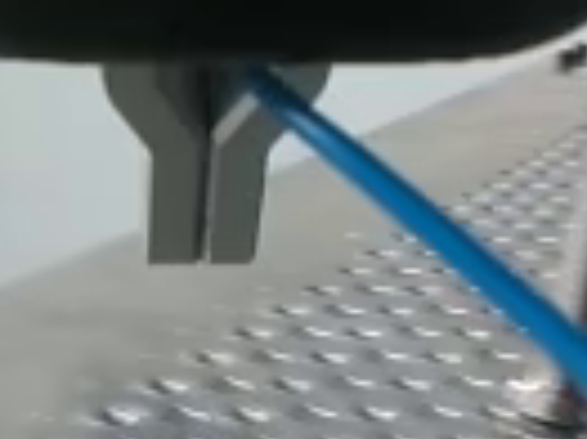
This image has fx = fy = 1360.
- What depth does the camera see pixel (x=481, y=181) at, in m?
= 0.49
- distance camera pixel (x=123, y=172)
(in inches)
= 58
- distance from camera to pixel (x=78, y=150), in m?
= 1.50
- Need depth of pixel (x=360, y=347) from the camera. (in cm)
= 33
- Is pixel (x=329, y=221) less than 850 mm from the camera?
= Yes.
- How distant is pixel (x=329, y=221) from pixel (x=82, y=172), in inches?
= 44
